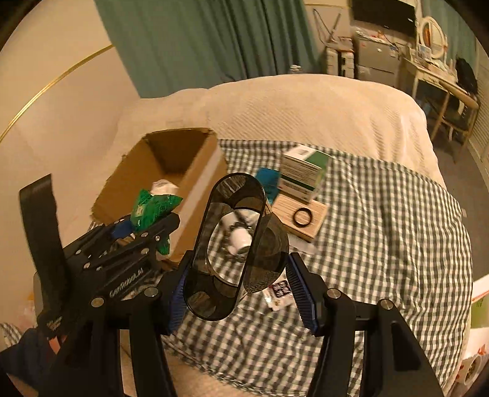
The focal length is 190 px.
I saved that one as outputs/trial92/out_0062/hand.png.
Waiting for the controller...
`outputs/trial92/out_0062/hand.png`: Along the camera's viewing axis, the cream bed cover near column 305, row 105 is 49.8 centimeters out.
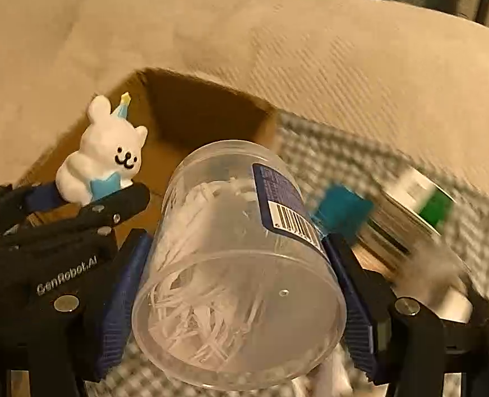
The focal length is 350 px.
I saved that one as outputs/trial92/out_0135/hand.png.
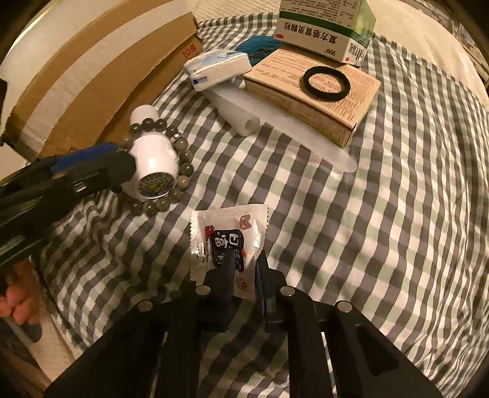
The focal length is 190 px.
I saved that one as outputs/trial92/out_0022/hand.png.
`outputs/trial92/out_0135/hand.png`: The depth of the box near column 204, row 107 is 45.5 centimeters.
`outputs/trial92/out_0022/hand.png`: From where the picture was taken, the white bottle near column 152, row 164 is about 11.5 centimeters away.
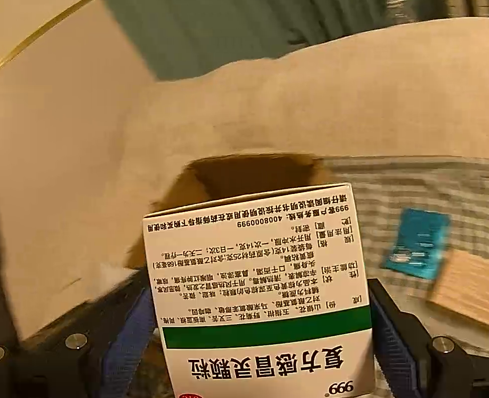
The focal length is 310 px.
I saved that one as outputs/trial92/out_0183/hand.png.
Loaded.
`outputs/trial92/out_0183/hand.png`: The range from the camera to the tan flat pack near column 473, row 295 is 25.6 centimeters.
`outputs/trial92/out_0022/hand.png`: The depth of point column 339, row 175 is 11.4 centimeters.
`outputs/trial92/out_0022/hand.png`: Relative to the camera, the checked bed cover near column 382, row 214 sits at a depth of 9.6 centimeters.
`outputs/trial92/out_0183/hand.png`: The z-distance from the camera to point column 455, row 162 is 36.5 centimeters.
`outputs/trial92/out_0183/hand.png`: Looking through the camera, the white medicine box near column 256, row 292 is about 9.3 centimeters away.
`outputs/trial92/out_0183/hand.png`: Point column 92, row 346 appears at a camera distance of 7.0 centimeters.
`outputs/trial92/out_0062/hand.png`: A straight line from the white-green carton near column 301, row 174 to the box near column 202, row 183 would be 18.3 centimeters long.
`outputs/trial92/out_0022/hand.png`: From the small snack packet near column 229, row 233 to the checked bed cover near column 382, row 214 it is 9.9 centimeters.
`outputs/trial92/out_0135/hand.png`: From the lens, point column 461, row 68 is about 48.4 centimeters away.
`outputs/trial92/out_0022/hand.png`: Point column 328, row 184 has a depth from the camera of 11.4 centimeters.
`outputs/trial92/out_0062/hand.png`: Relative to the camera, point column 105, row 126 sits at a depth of 78.3 centimeters.
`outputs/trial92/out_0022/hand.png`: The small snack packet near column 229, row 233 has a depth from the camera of 11.4 centimeters.
